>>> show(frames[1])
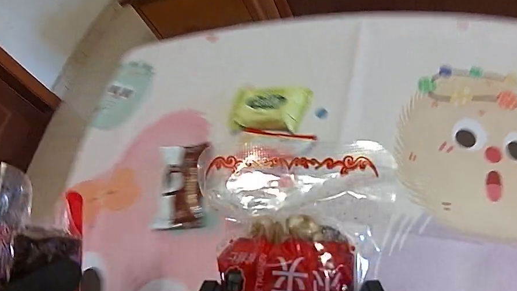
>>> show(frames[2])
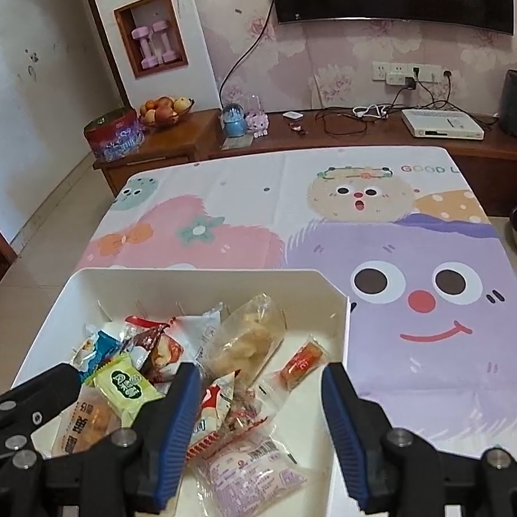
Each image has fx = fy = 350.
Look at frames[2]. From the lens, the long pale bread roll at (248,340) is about 31.3 cm away.
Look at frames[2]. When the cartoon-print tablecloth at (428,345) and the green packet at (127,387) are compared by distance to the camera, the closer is the green packet.
